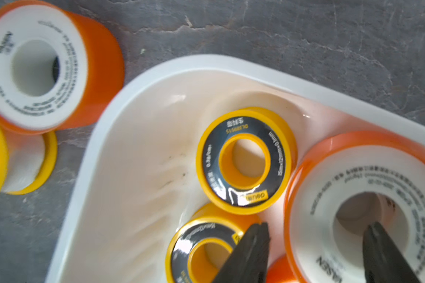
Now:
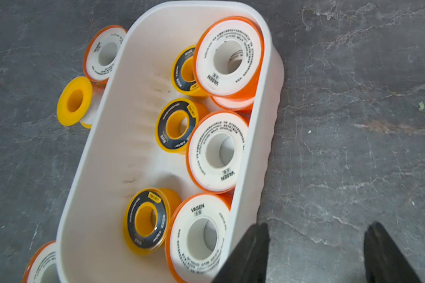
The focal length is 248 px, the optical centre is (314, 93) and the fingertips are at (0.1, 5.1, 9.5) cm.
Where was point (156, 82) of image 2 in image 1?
[164, 172]
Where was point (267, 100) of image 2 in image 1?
out of view
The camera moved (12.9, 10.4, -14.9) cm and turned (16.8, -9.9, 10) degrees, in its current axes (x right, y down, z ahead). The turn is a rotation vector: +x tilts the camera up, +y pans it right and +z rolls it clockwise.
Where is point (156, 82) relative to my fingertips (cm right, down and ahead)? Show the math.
Match in image 1: (164, 172)
Lens distortion: small
Without the rotation = (164, 172) rotated by (-16.8, 9.9, -10) degrees = (222, 276)
Disparity in y = 276 − 82 = 194 px
Pixels from centre = 276 − 93 = 183 px
Depth = (focal length × move down − pixels from centre × move ahead) ÷ disparity = (248 × 10.4 − 183 × (-14.9)) ÷ 194 = (2579.2 − (-2726.7)) ÷ 194 = 5305.9 ÷ 194 = 27.3 cm
Right of the camera = (x − centre x) × depth ÷ focal length = (156 − 314) × 27.3 ÷ 248 = -17.4 cm
Down from the camera = (y − centre y) × depth ÷ focal length = (82 − 93) × 27.3 ÷ 248 = -1.2 cm
From the fingertips = (right, down, depth) − fingertips = (-17.4, -1.2, 27.3) − (0.1, 5.1, 9.5) = (-17.5, -6.3, 17.8) cm
Would the fingertips close on that exact spot? no
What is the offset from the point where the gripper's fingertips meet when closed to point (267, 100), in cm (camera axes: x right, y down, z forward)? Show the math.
Match in image 1: out of view, so can't triangulate
Depth ≈ 21.1 cm
Right of the camera = (x − centre x) × depth ÷ focal length = (267 − 314) × 21.1 ÷ 248 = -4.0 cm
Down from the camera = (y − centre y) × depth ÷ focal length = (100 − 93) × 21.1 ÷ 248 = 0.6 cm
From the fingertips = (right, down, depth) − fingertips = (-4.0, 0.6, 21.1) − (0.1, 5.1, 9.5) = (-4.1, -4.5, 11.6) cm
Would the fingertips close on that exact spot? no
